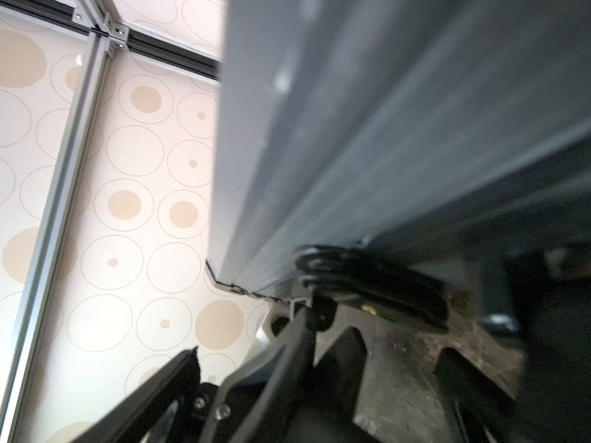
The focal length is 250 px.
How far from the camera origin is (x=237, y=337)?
60.4 cm

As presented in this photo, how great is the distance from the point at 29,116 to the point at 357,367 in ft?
2.384

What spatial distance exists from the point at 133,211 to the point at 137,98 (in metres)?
0.234

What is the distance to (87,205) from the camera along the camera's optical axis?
0.541 m

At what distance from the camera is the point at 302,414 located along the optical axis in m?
0.089

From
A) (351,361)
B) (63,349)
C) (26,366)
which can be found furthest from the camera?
(63,349)

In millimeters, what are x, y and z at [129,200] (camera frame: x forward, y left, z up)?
(562, 351, 42)

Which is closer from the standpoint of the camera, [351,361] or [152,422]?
[152,422]

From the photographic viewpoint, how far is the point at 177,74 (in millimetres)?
608

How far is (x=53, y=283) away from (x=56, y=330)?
85 mm

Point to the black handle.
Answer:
(371, 283)

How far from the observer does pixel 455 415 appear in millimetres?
78

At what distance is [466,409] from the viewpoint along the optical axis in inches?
2.97

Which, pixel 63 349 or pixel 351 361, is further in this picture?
pixel 63 349

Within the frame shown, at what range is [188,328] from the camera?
577mm

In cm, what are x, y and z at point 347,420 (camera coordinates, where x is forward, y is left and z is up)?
(8.7, -1.9, -6.6)

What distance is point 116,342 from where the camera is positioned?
538mm

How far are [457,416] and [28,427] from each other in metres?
0.733
